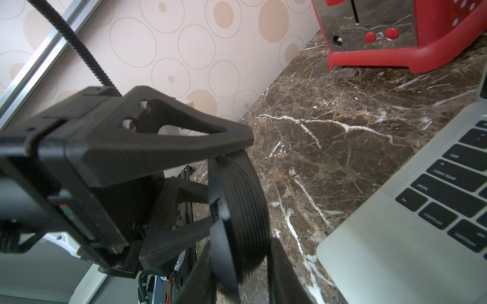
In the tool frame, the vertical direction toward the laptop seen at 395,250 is down.
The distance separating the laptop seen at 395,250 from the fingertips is 14.5 cm.
